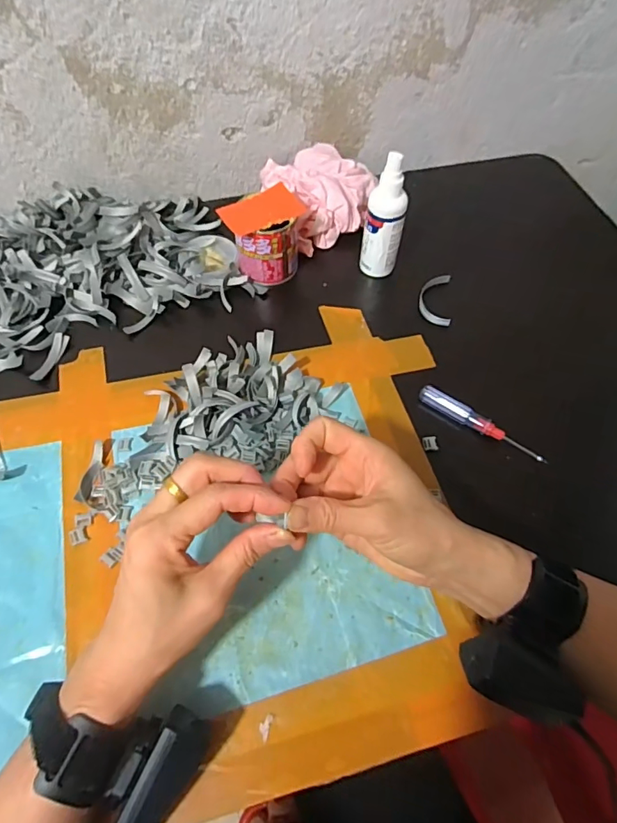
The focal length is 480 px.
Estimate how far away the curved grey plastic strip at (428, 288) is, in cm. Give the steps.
Edge pixels: (440, 275), (440, 327)
Actual size parallel to the image plane ≈ 5.7 cm
Size in pixels = 327 - 275 = 52 px
Distance from the camera = focal length * actual size / size in pixels = 480 * 5.7 / 52 = 52.6 cm
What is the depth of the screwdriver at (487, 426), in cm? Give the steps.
Edge pixels: (420, 391), (546, 462)
Actual size parallel to the image plane ≈ 13.1 cm
Size in pixels = sqrt((546 - 420)^2 + (462 - 391)^2) = 145 px
Distance from the camera = focal length * actual size / size in pixels = 480 * 13.1 / 145 = 43.4 cm
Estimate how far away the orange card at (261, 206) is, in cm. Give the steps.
Edge pixels: (226, 226), (297, 196)
Actual size parallel to the image plane ≈ 7.8 cm
Size in pixels = sqrt((297 - 226)^2 + (226 - 196)^2) = 77 px
Distance from the camera = focal length * actual size / size in pixels = 480 * 7.8 / 77 = 48.6 cm
